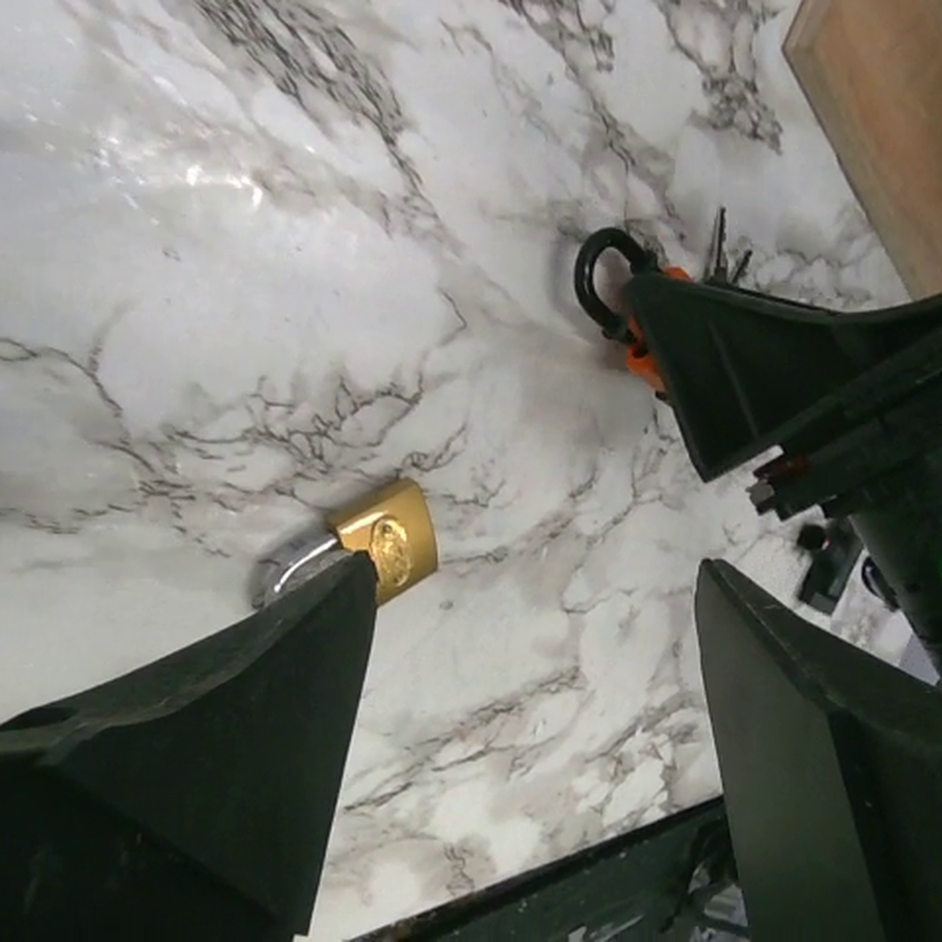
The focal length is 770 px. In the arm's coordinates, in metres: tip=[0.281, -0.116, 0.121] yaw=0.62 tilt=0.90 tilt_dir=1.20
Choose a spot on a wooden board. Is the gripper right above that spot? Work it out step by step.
Wooden board: at (888, 69)
Spot straight below the gripper: (270, 439)
Gap right in the image ≈ 0.326 m
Gap up in the image ≈ 0.107 m
Image right, in the arm's axes = (cos(yaw), sin(yaw)) = (cos(0.62), sin(0.62)) = (0.814, 0.581)
Image up, in the arm's axes = (-sin(yaw), cos(yaw)) = (-0.581, 0.814)
Move = gap right × image right + gap up × image up = 0.326 × (0.814, 0.581) + 0.107 × (-0.581, 0.814) = (0.203, 0.277) m
Goal = tip + move = (0.281, -0.116) + (0.203, 0.277) = (0.484, 0.161) m
Distance to move = √(0.203² + 0.277²) = 0.343 m
Lined up (within 0.02 m)? 0.343 ≥ 0.02, so no
